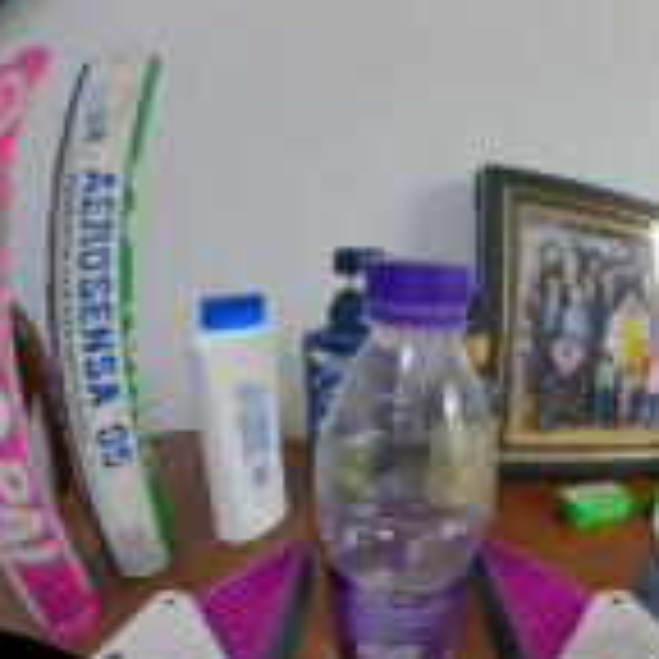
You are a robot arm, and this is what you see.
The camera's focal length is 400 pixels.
The distance from the surface at 98,583 to the table at pixel 615,551 is 45 centimetres.
Between the table at pixel 615,551 and the surface at 606,354, the greater distance from the camera belongs to the surface at 606,354.
The surface at 98,583 lies at roughly 23 centimetres from the camera.
Measured from the camera, the surface at 203,258 is 49 centimetres away.
Going straight from the surface at 615,336 to the surface at 377,130 covers 37 centimetres.
